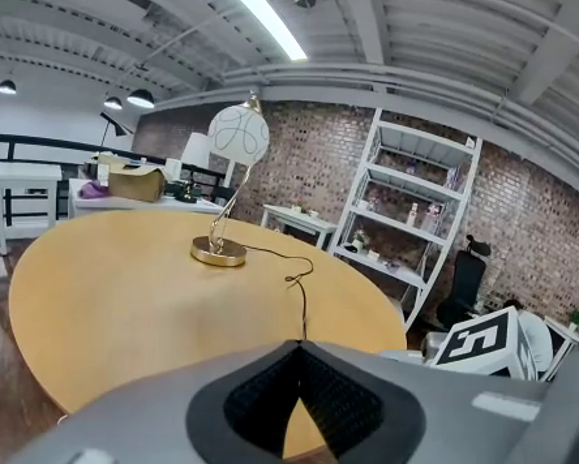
The spot at [363, 140] is how far from the lamp at [237, 132] in feet? Number only. -> 7.9
Need the closer of the lamp at [237, 132] and the spot at [343, 240] to the camera. -> lamp at [237, 132]
Does the spot at [184, 364] lie farther from the camera than the spot at [363, 140]? (Y/N) -> N
